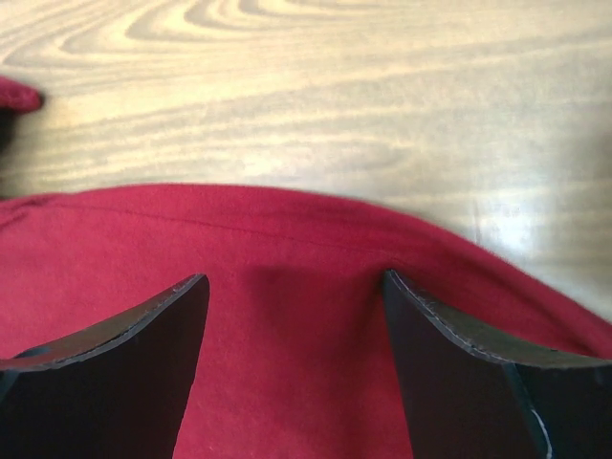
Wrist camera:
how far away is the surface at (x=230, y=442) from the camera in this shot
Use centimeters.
16.5 cm, roughly.

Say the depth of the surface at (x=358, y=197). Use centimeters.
Maybe 15.4 cm.

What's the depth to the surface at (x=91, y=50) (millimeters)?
Estimated at 201 mm.

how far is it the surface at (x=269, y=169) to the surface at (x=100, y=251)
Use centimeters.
Roughly 10.0 cm in a straight line.

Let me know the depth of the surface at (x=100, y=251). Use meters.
It's 0.193 m away.

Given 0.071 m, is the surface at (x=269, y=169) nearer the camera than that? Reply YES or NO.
NO.

